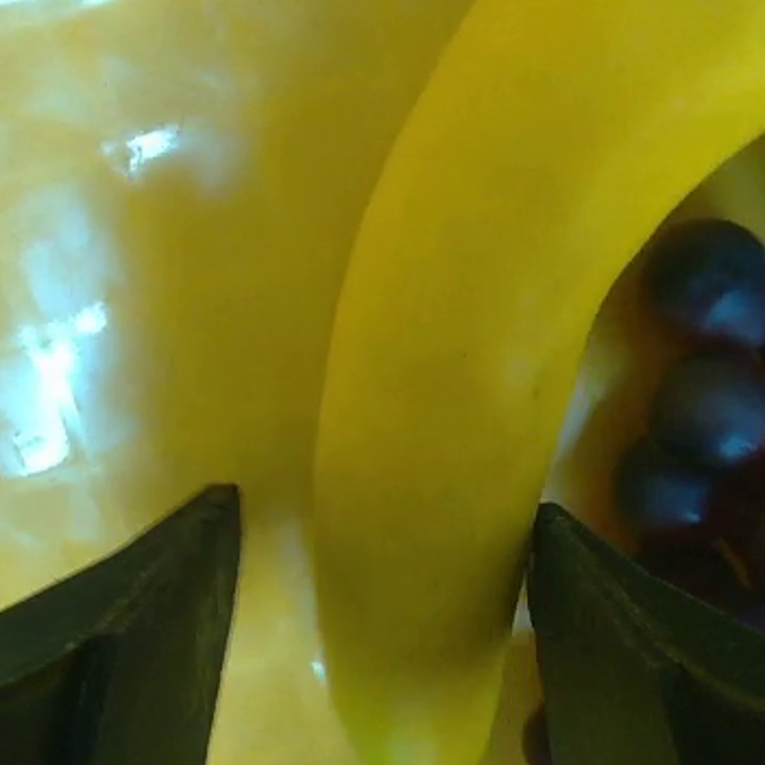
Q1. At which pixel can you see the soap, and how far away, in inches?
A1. I can't tell, because I don't see any soap.

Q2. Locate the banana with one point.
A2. [545, 205]

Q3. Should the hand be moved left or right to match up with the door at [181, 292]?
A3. I don't see the door anywhere in the frame.

